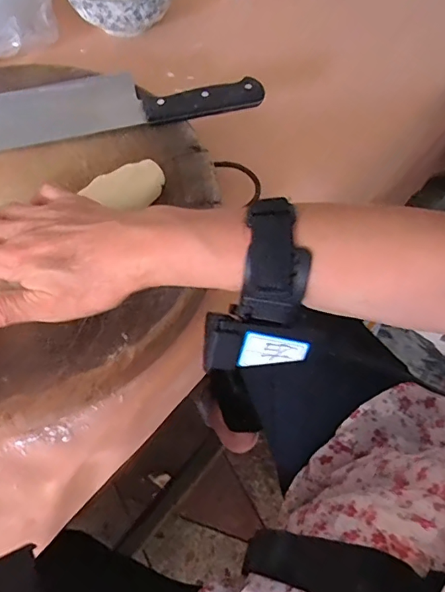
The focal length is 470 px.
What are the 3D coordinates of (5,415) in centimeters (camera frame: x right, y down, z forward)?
(-13.7, 7.5, 29.9)

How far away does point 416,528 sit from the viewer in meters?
0.28

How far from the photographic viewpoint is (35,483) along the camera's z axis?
30.8cm

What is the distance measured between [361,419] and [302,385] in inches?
3.37

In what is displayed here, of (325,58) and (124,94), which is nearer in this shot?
(124,94)

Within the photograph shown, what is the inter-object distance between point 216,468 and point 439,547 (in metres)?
0.77

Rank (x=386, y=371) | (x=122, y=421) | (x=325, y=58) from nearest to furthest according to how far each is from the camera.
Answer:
(x=122, y=421), (x=386, y=371), (x=325, y=58)

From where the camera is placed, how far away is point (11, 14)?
50.6 centimetres

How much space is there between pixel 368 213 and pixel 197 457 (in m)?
0.85

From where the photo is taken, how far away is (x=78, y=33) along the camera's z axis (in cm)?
56.2

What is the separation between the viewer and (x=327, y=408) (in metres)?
0.52

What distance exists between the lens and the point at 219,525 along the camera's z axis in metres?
0.95

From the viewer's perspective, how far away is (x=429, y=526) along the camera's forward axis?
0.932 feet

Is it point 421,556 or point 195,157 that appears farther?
point 195,157

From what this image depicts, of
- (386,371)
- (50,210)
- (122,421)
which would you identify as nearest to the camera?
(50,210)

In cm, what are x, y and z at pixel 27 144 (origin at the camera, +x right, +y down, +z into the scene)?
(-17.2, -13.4, 40.7)

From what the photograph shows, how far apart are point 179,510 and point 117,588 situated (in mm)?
533

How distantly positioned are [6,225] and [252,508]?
0.84 meters

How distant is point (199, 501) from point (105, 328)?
0.76 m

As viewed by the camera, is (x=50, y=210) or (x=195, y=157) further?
(x=195, y=157)

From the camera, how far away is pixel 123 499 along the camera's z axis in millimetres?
946

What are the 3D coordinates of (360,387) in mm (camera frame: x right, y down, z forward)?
(145, 96, 508)

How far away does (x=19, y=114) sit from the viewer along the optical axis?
0.42m
